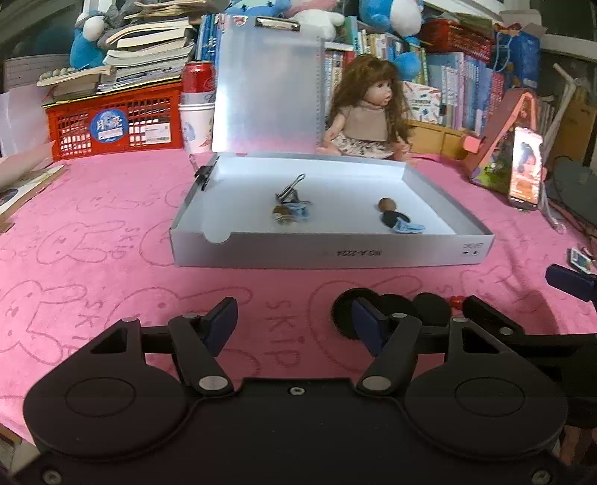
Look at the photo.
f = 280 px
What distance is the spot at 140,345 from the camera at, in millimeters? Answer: approximately 71 mm
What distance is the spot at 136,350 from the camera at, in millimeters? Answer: approximately 68 mm
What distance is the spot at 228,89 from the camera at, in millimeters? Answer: approximately 491 mm
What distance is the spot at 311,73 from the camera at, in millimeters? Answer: approximately 528 mm
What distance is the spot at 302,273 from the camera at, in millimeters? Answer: approximately 220 mm
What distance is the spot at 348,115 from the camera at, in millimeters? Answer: approximately 539 mm
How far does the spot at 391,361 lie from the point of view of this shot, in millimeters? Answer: approximately 69 mm
